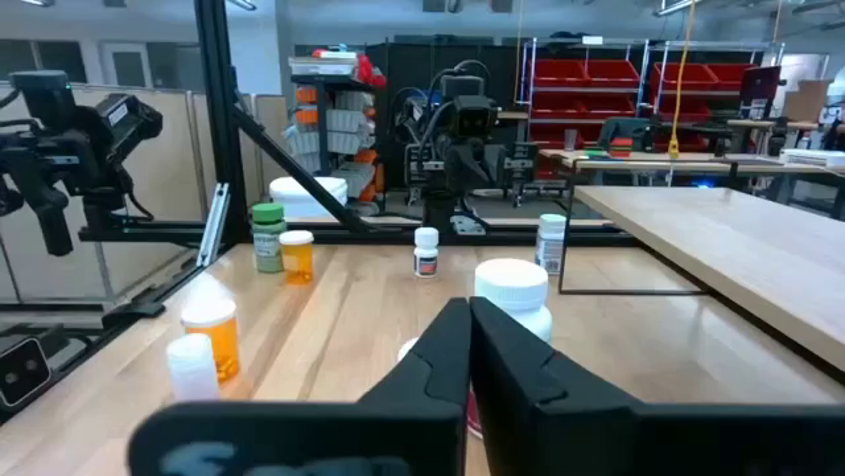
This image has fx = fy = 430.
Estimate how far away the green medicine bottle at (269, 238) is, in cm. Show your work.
True size ≈ 9.9 cm
Endpoints: (269, 204), (269, 271)
Size in the image = 271 - 204 = 67 px
Depth = focal length × true size / size in the image = 430 × 9.9 / 67 = 63.5 cm
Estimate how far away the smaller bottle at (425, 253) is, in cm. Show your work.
True size ≈ 7.1 cm
Endpoints: (425, 228), (425, 277)
Size in the image = 277 - 228 = 49 px
Depth = focal length × true size / size in the image = 430 × 7.1 / 49 = 62.3 cm
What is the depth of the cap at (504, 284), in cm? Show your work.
True size ≈ 4.9 cm
Endpoints: (474, 284), (547, 284)
Size in the image = 547 - 474 = 73 px
Depth = focal length × true size / size in the image = 430 × 4.9 / 73 = 28.9 cm
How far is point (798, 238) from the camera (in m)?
0.334
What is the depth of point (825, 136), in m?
2.673
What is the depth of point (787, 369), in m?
0.415
